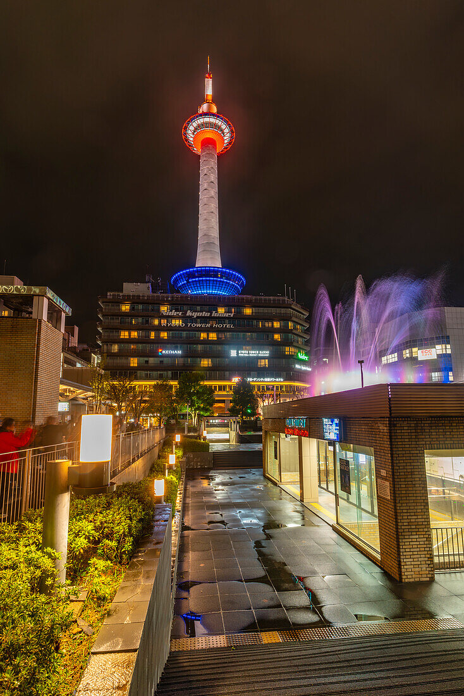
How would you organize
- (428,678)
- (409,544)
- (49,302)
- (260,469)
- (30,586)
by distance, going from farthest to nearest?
(260,469)
(49,302)
(409,544)
(428,678)
(30,586)

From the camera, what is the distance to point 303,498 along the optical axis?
58.7 ft

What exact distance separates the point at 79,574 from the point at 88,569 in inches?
14.6

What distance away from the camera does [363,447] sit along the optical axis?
38.3 ft

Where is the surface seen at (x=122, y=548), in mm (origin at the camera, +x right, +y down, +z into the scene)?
(-1527, 2810, 5418)

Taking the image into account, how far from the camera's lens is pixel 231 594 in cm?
896

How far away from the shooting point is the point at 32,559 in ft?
12.2

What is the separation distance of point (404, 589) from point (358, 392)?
5.00 metres

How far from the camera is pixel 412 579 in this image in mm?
9383

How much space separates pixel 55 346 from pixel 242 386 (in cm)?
5778

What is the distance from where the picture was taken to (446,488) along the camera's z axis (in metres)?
10.5

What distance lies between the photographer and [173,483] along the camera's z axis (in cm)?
1620

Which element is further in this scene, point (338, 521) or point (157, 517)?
point (338, 521)

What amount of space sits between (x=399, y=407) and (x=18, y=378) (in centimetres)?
1124

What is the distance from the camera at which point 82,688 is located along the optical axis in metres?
2.75

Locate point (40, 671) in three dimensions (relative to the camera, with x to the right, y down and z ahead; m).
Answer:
(-1.24, 2.09, 2.51)

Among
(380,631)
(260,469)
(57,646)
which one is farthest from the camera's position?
(260,469)

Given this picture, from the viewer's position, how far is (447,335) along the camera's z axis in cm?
6397

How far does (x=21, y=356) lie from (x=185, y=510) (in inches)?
374

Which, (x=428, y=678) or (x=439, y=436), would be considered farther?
(x=439, y=436)

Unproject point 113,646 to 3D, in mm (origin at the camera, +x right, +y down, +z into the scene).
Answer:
(-984, 2480, 3213)

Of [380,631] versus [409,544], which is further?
[409,544]

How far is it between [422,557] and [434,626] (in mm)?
2401
